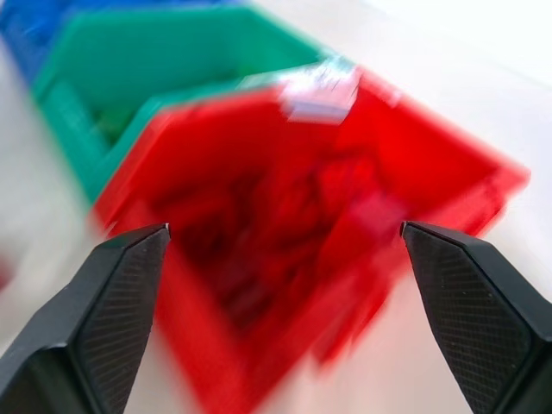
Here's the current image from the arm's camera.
the spot at (x=369, y=224) z distance from camera	154 mm
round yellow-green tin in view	nope
the red bin at (x=285, y=198) distance from lens	175 mm
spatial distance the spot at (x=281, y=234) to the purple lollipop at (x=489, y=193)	no purple lollipop in this image
